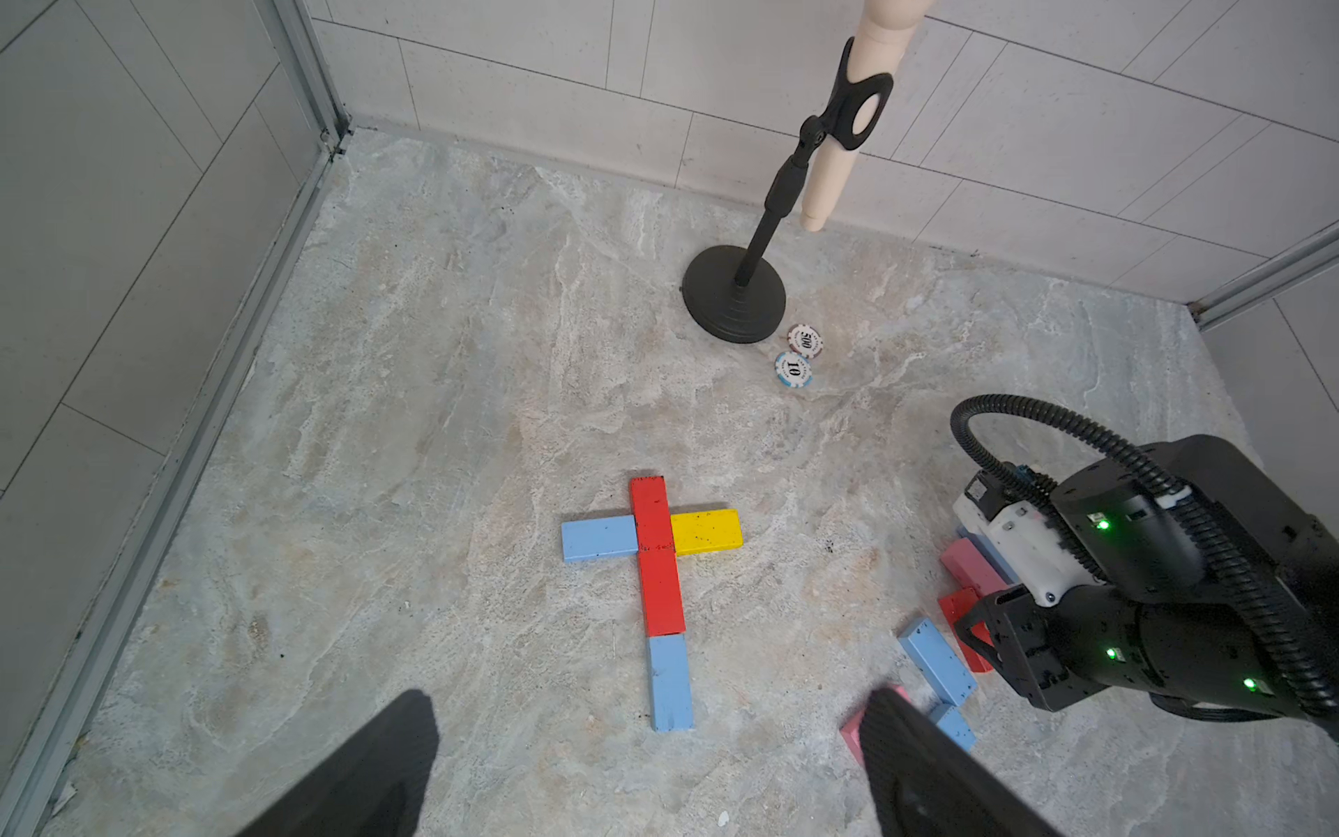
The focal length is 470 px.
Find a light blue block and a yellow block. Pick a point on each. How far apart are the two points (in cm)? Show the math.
Light blue block: pixel (607, 536), depth ≈ 36.9 cm
Yellow block: pixel (704, 530), depth ≈ 38.4 cm
Offset across the image ≈ 7.8 cm
Depth offset = 38.4 - 36.9 = 1.5 cm
Distance = √(offset across the image² + depth offset²) = √(7.8² + 1.5²) = 7.9 cm
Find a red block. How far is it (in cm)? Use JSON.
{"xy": [959, 602], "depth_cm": 40.4}
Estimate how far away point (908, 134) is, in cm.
49.5
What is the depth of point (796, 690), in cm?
36.3
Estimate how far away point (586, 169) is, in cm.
52.6
